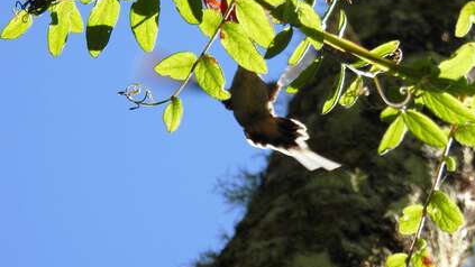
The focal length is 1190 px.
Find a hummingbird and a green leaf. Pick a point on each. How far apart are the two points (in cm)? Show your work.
Hummingbird: pixel (270, 123), depth ≈ 71.4 cm
Green leaf: pixel (146, 17), depth ≈ 60.1 cm
Gap across the image ≈ 8.4 cm
Depth gap = 71.4 - 60.1 = 11.3 cm
Straight-line distance = √(gap across the image² + depth gap²) = √(8.4² + 11.3²) = 14.1 cm
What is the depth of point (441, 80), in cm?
56.8
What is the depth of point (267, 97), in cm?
70.9
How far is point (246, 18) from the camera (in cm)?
59.3
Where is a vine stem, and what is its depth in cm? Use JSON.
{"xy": [426, 205], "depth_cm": 66.9}
